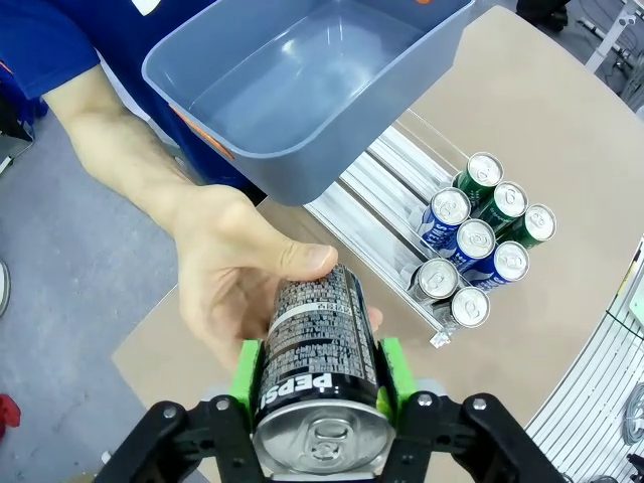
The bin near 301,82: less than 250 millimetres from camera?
no
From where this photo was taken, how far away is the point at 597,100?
~62.3 centimetres
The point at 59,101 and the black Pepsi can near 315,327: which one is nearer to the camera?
the black Pepsi can near 315,327
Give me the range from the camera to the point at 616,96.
~62.5 centimetres
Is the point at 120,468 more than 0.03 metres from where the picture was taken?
yes
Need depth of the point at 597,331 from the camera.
~63.3 centimetres
